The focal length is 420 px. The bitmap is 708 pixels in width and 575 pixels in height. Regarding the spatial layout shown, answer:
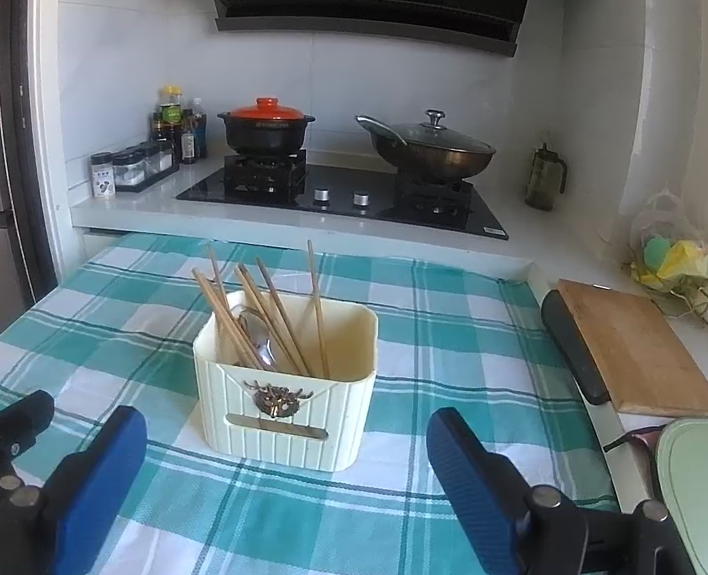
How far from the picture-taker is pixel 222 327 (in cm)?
40.3

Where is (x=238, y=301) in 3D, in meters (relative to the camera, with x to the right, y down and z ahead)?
(-0.121, 0.015, 0.432)

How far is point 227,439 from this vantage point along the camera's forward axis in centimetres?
38.1

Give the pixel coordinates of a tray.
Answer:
[700,557]

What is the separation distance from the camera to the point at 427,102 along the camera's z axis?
1.200m

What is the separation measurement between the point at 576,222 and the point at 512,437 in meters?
0.786

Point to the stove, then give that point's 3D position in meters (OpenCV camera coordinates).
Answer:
(346, 197), at (-0.015, -0.214, 0.990)

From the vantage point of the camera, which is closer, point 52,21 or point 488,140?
point 52,21

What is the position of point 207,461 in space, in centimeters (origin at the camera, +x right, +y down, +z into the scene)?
(-14.4, 17.8, 38.1)

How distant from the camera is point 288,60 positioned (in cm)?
116.4

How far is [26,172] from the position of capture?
69.4 cm

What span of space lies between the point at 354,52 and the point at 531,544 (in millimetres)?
1322

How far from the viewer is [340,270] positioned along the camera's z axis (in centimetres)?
77.5

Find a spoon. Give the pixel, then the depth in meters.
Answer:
[261, 339], 0.421 meters

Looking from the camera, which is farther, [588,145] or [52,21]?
[588,145]

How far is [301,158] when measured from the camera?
111.1 centimetres

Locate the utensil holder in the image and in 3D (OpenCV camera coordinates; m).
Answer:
[291,407], at (-0.052, 0.104, 0.349)

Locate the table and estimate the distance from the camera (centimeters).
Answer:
[291, 571], 29.2 centimeters

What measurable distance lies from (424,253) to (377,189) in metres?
0.348

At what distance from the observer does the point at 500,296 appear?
76.6 centimetres

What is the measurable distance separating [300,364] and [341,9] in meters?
1.041

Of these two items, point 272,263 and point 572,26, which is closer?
point 272,263
